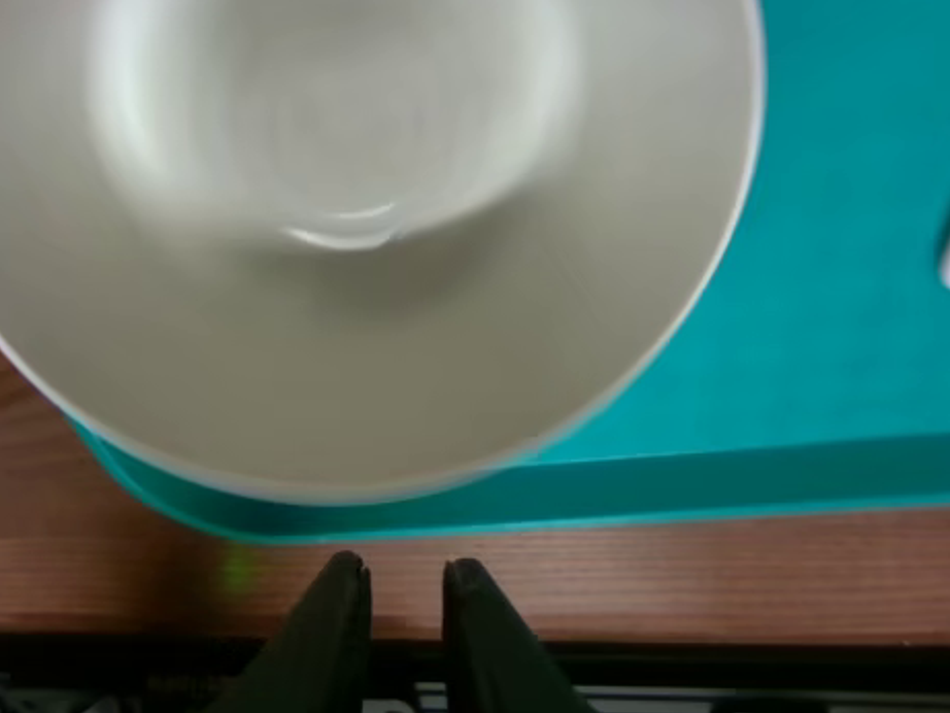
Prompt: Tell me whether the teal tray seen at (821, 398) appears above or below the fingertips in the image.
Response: above

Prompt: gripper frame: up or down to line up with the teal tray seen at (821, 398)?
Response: down

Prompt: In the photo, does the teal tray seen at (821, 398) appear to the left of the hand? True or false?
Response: false

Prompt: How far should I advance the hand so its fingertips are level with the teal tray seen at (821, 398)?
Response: 9.1 cm

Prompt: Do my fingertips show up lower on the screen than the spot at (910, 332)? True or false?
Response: true

